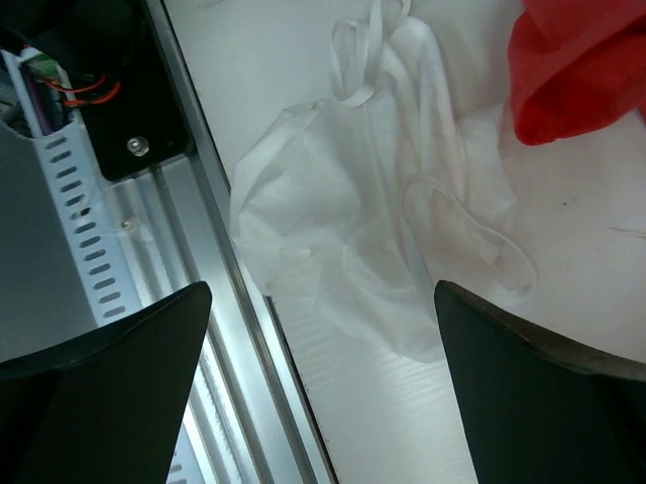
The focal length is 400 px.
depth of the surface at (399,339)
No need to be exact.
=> 24 cm.
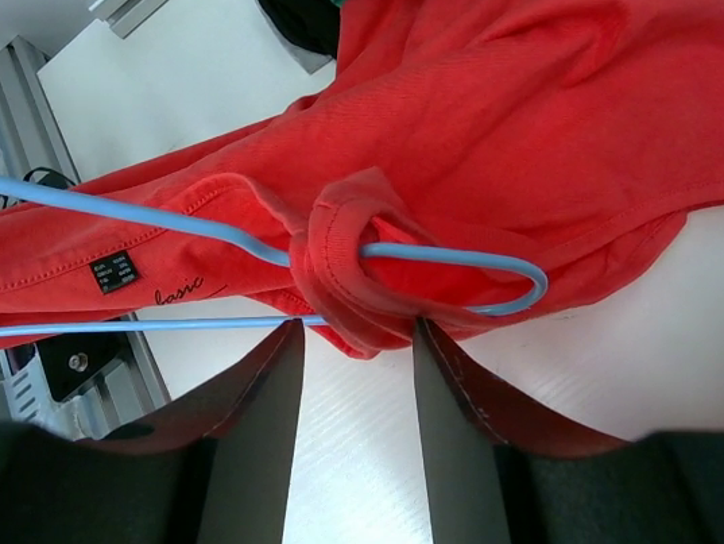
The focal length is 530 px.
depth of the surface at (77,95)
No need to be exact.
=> 49 cm.
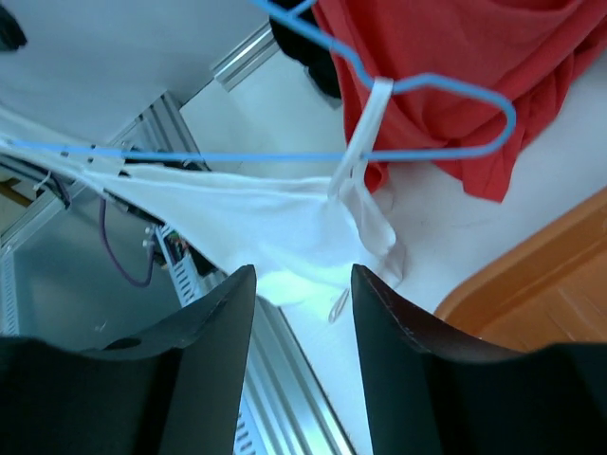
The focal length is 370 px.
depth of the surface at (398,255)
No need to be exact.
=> 41 cm.
